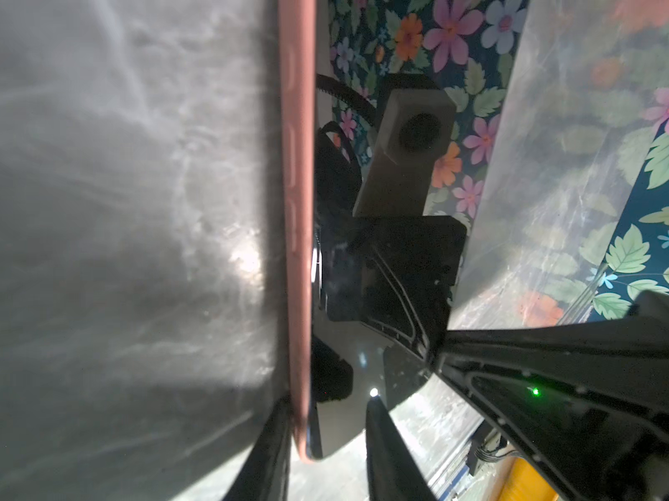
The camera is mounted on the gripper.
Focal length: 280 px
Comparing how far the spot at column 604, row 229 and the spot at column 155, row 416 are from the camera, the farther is the spot at column 604, row 229.
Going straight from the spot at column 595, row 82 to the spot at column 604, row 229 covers 0.277m.
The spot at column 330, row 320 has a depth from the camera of 0.086m.
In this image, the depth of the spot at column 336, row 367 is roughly 0.093m.
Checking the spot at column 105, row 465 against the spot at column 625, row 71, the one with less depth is the spot at column 105, row 465.
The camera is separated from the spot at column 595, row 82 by 0.166m.
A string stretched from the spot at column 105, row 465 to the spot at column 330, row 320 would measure 0.061m.
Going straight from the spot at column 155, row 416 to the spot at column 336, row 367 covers 0.051m.
